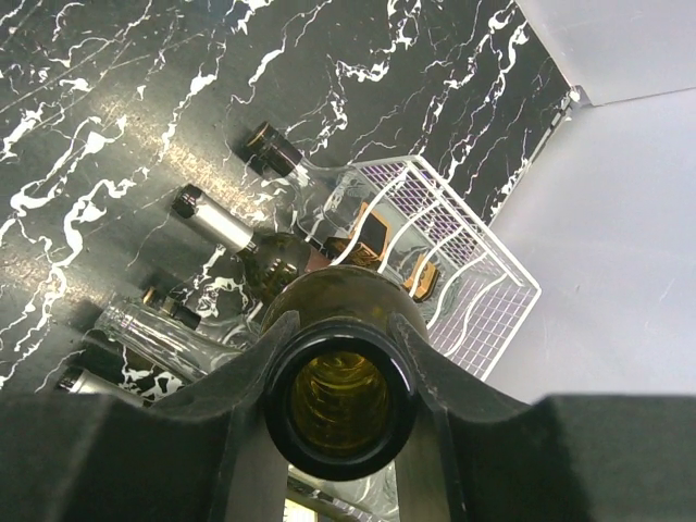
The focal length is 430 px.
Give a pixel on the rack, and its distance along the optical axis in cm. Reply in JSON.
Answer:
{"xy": [479, 272], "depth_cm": 44.5}

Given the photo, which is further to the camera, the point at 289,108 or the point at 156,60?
the point at 289,108

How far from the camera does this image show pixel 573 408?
3.5cm

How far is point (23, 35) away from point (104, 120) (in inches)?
3.17

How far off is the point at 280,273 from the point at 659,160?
17.90 inches

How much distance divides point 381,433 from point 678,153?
0.555m

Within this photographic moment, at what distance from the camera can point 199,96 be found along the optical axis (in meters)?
0.403

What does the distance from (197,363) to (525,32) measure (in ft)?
1.871

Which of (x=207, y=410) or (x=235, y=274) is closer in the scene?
(x=207, y=410)

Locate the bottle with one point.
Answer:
(337,296)

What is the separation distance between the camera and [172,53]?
387 mm

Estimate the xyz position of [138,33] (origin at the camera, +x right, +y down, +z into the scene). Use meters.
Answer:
(-0.186, -0.206, 0.373)

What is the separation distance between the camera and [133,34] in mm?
371

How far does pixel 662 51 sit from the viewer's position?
0.503m

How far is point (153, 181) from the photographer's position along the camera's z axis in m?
0.398

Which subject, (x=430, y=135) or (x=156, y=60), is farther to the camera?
(x=430, y=135)

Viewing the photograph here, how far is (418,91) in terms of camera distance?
503 mm

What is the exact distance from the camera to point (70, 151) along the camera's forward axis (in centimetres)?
36.6

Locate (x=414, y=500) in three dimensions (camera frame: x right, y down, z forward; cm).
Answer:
(1.4, 5.1, 9.2)
